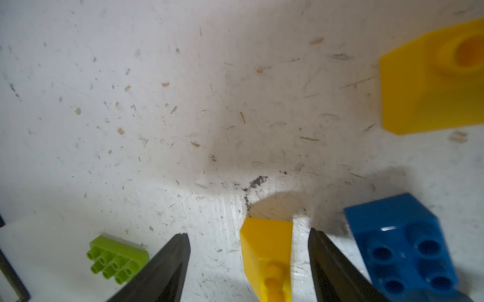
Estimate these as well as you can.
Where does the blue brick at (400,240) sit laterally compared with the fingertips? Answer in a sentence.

The side offset from the fingertips to the blue brick at (400,240) works out to 67 mm to the right.

